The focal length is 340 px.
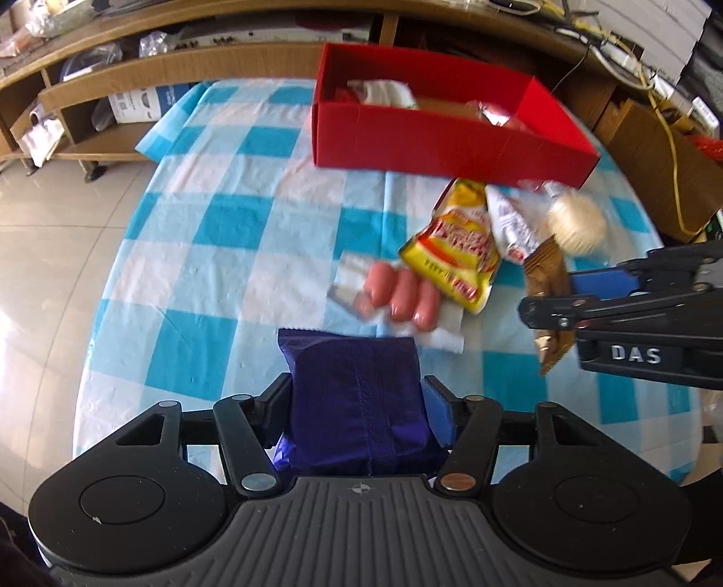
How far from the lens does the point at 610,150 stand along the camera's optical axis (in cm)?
42.8

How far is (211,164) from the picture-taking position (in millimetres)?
280

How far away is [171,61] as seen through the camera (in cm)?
35.1

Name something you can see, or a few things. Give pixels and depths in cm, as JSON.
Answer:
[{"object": "blue-and-white checked cloth", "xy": [217, 235], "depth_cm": 24.2}, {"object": "yellow snack pouch", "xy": [457, 253], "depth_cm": 23.4}, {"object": "purple snack packet", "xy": [357, 407], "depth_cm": 13.6}]

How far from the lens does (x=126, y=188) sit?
0.609 metres

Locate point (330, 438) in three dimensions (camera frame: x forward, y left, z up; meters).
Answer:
(0.128, 0.012, -0.054)

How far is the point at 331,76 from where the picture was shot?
1.050ft

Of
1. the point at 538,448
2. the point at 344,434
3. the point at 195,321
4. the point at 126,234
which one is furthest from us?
the point at 126,234

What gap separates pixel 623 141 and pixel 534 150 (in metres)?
0.357

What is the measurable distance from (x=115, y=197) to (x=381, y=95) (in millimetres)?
666

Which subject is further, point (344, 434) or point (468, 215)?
point (468, 215)

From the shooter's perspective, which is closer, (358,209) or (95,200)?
(358,209)

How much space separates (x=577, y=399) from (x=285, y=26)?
0.570 meters

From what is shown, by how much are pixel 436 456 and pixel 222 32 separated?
58.3 cm

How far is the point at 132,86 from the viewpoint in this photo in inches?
14.94

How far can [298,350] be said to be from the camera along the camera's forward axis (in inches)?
5.81

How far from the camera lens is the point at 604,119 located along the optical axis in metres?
0.450

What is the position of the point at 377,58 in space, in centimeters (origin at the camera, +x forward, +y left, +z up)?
(33.4, -2.0, 30.2)
